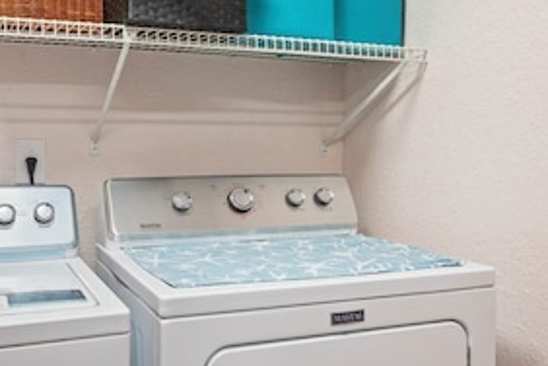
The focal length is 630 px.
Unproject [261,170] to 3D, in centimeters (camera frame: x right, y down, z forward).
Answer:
(-5, -5, 211)

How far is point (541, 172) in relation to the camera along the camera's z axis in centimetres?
153

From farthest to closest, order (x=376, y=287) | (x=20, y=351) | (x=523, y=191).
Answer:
(x=523, y=191)
(x=376, y=287)
(x=20, y=351)

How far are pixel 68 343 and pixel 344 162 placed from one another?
4.52 feet

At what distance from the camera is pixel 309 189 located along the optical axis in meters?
1.91

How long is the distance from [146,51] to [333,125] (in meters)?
0.73

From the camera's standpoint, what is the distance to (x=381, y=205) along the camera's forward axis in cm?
206

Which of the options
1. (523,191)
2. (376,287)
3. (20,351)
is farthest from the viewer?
(523,191)

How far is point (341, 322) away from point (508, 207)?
0.61 m

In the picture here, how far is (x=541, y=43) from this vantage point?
59.2 inches

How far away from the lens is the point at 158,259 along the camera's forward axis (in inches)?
57.4

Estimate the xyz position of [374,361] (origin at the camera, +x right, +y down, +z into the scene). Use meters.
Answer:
(0.20, 0.35, 1.31)

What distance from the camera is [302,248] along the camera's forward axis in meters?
1.66

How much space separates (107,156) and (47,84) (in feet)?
0.91

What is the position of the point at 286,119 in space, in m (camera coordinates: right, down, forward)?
(0.04, -0.22, 2.15)

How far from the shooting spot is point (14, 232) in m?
1.51

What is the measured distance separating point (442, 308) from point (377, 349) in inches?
6.8

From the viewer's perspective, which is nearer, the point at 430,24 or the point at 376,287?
the point at 376,287

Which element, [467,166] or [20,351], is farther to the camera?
[467,166]

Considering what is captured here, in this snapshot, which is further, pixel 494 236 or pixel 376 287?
pixel 494 236

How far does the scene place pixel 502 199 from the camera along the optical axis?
164 centimetres

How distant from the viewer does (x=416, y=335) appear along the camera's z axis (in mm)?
1350

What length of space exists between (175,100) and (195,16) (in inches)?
19.1
